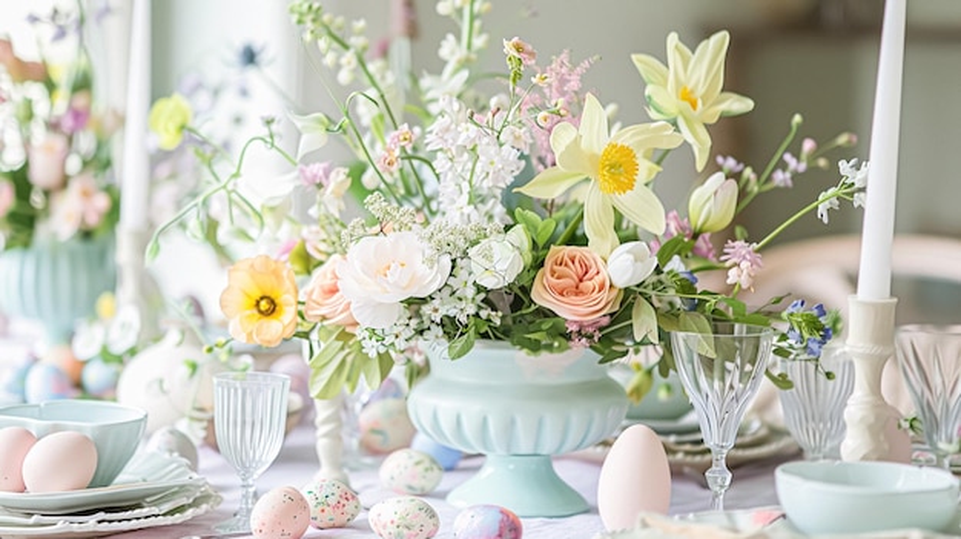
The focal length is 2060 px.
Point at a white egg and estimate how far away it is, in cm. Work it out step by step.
Location: (634, 478)
Endpoints: (619, 529), (648, 427)
Apparent span = √((648 - 619)² + (529 - 427)²) = 106 px
Real span ≈ 9.0 cm
Depth = focal length · real span / apparent span = 2060 · 9.0 / 106 = 174.9 cm
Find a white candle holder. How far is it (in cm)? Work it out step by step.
Location: (869, 380)
Endpoints: (866, 459), (872, 300)
Apparent span = √((872 - 866)² + (459 - 300)²) = 159 px
Real span ≈ 14.2 cm
Depth = focal length · real span / apparent span = 2060 · 14.2 / 159 = 184.0 cm
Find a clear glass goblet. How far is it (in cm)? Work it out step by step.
Location: (722, 387)
Endpoints: (714, 509), (725, 323)
Apparent span = √((725 - 714)² + (509 - 323)²) = 186 px
Real span ≈ 15.7 cm
Depth = focal length · real span / apparent span = 2060 · 15.7 / 186 = 173.9 cm
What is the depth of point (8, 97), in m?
2.493
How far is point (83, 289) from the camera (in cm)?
258.3
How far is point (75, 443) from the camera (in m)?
1.772
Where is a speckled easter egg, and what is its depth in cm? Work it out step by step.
Location: (410, 472)
Endpoints: (379, 470), (442, 475)
Apparent span = √((442 - 379)² + (475 - 470)²) = 63 px
Real span ≈ 6.0 cm
Depth = focal length · real span / apparent span = 2060 · 6.0 / 63 = 196.2 cm
